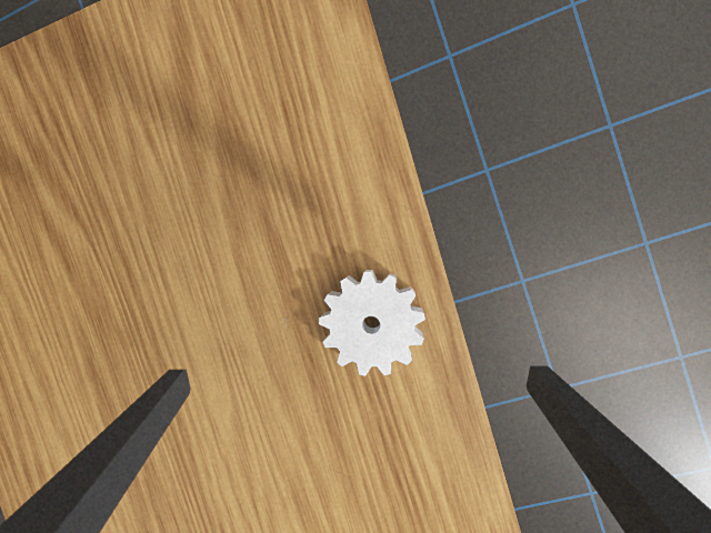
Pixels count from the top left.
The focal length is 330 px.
Operator: What depth would a depth sensor at the camera report for the gear at (364,337) (m)?
Robot: 0.156 m
Operator: How far does the point at (588,317) lie from the point of view of this shot (m)?
Robot: 0.155 m
Operator: Depth estimate for the point at (450,459), please. [m]
Robot: 0.167 m
Operator: Is the camera more than 0.07 m away from the point at (304,117)? Reply YES or NO.
Robot: YES
Operator: If I'm looking through this camera, how far away is the point at (246,192) (m)?
Robot: 0.168 m
Operator: What distance separates the point at (64,279) from the camera (m)?
Robot: 0.185 m
